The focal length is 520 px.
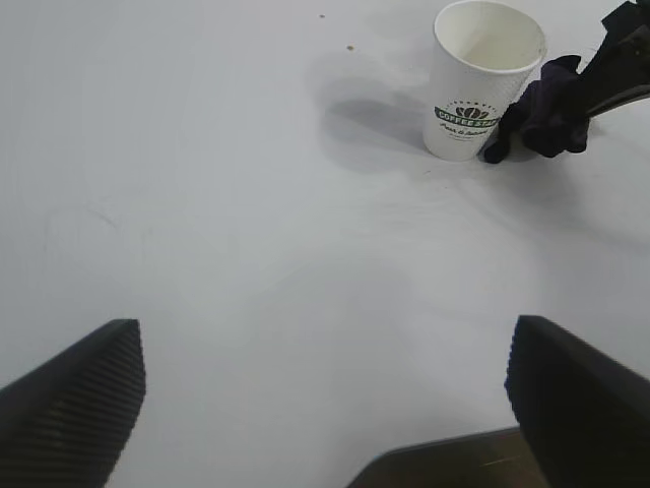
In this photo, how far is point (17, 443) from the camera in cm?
7.5

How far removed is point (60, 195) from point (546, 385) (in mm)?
421

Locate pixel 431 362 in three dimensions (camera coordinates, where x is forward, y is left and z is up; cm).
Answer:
(37.2, -7.0, -9.3)

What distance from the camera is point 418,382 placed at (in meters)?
0.364

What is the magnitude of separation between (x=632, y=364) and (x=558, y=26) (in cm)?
39.8

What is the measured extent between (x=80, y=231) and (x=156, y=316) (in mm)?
100

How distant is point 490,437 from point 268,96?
0.353m

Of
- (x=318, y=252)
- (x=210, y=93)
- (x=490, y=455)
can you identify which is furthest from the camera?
(x=210, y=93)

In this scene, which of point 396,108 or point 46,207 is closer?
point 46,207

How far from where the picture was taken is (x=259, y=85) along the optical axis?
1.690ft

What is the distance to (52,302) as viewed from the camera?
1.245ft

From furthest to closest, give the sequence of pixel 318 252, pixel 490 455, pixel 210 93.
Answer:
1. pixel 210 93
2. pixel 318 252
3. pixel 490 455

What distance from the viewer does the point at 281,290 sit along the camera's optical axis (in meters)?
0.396

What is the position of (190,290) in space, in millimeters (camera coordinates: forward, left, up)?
(391, 105, -44)

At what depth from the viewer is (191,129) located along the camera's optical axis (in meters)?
0.478

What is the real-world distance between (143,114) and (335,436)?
33.0 cm

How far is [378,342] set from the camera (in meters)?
0.378

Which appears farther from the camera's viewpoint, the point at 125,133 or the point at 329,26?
the point at 329,26

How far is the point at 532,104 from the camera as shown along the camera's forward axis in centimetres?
46.5

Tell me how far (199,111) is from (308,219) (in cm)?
15.7

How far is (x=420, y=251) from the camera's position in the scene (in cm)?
42.3

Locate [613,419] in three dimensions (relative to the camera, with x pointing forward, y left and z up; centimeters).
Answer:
(8.5, -4.5, -3.0)

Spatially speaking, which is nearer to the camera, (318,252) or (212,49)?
(318,252)
